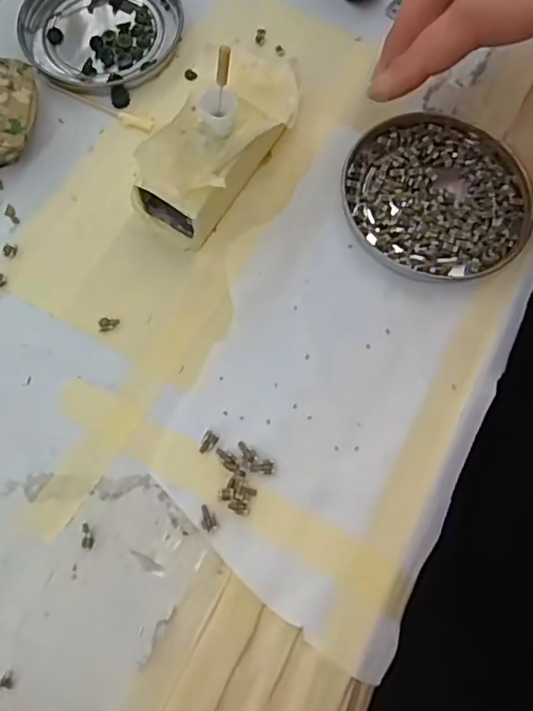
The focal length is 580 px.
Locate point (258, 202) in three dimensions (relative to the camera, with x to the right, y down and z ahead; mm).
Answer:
(-4, -69, 252)

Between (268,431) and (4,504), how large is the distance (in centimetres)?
10.2

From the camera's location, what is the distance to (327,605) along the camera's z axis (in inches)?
8.69

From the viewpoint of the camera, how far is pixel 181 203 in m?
0.214

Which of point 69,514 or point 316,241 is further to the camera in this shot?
point 316,241

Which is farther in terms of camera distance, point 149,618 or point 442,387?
point 442,387

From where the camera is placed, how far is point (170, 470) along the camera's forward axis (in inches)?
8.97

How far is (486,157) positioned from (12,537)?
0.248 meters

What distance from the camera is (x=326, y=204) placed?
0.255 meters

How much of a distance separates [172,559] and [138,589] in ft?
0.049

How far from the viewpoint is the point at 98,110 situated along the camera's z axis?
25.6 centimetres

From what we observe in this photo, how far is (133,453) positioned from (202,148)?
12.1 centimetres

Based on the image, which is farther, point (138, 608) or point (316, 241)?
point (316, 241)

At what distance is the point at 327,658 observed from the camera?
0.711 feet

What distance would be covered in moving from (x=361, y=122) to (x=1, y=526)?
22.4 cm

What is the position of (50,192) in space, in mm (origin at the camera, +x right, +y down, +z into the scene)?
(-97, -74, 247)

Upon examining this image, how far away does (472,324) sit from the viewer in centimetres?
24.4

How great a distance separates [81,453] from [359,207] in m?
0.153

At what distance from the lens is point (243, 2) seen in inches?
10.80

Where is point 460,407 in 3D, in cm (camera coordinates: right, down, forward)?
(7.4, 1.8, 24.2)

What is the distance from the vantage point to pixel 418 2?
0.691 ft
